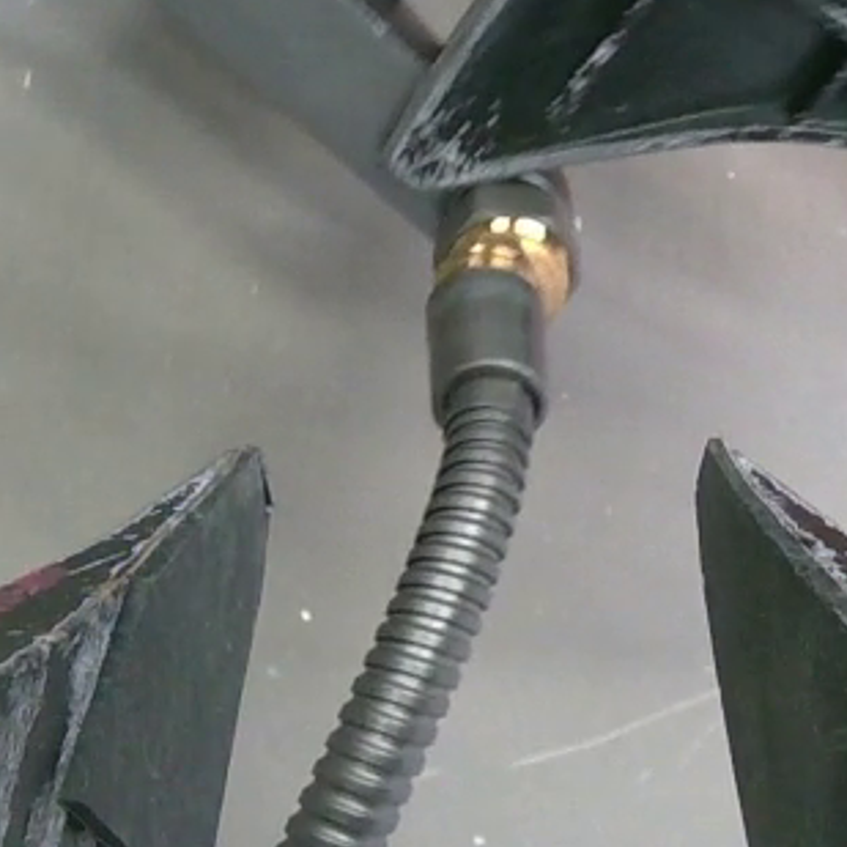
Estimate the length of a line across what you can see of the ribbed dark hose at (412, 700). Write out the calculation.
True span ≈ 1.3 cm
Edges: (357, 678), (443, 713)
Span in pixels = √((443 − 357)² + (713 − 678)²) = 93 px
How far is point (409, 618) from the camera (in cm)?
14.8
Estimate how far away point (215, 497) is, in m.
0.12
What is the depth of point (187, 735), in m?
0.11
